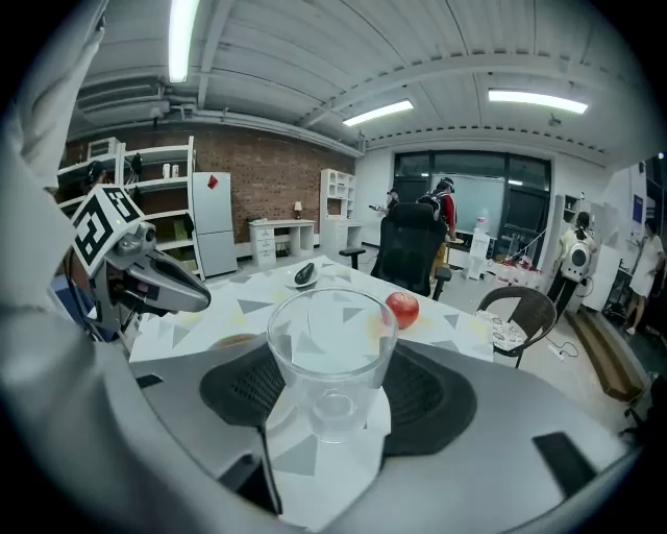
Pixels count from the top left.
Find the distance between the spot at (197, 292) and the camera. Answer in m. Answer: 0.155 m
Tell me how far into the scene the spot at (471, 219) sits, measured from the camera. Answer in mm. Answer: 2532 mm
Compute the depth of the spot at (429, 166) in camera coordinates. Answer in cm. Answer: 298.4 cm
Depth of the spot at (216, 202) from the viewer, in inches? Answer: 72.4 in
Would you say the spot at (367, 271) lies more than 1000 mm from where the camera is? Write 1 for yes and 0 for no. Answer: 1
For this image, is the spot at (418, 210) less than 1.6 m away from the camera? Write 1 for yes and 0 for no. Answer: 1
